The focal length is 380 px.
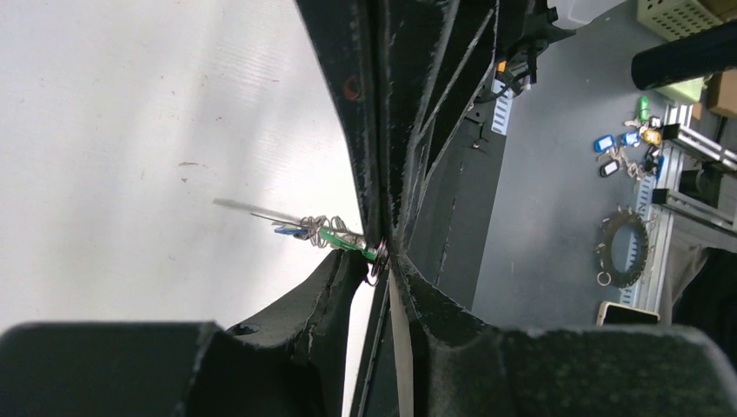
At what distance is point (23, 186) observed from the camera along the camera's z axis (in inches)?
12.69

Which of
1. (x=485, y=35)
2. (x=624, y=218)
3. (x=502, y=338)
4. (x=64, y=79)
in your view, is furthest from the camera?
(x=624, y=218)

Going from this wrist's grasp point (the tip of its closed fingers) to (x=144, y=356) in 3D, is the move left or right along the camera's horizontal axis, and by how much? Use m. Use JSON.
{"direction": "left", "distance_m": 0.018}

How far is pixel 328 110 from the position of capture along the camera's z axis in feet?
1.419

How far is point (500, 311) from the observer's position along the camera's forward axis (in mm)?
550

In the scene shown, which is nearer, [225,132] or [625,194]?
[225,132]

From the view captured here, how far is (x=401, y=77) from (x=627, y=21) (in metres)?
0.777

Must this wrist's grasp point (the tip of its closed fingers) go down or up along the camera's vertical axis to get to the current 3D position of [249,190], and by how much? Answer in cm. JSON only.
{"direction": "up", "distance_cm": 4.1}

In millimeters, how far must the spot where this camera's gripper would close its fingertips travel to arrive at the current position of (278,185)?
285

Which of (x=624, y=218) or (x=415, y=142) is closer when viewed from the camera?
(x=415, y=142)

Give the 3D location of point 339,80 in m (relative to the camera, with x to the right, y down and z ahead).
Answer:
(-0.009, -0.033, 0.096)

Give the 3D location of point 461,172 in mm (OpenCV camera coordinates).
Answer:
(119, -54, 512)

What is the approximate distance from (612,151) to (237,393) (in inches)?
29.62

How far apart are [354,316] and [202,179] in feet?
0.754

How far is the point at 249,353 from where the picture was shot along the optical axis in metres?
0.036

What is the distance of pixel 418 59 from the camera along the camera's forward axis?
87 mm

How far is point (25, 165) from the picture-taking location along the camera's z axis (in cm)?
32.2

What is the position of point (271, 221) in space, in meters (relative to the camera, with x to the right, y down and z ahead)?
(-0.110, 0.010, 0.410)

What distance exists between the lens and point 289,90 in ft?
1.359

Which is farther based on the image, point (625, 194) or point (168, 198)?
point (625, 194)

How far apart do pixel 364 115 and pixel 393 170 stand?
1.7 centimetres

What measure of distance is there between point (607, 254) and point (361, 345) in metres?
0.464

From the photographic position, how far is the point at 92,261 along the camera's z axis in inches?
13.53

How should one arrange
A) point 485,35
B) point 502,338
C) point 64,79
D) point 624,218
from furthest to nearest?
point 624,218, point 64,79, point 485,35, point 502,338

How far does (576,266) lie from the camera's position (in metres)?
0.616

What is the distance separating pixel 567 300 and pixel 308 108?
0.502 m

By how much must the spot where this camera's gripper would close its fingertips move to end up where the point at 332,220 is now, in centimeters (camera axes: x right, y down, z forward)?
(-4.5, -0.9, 28.3)
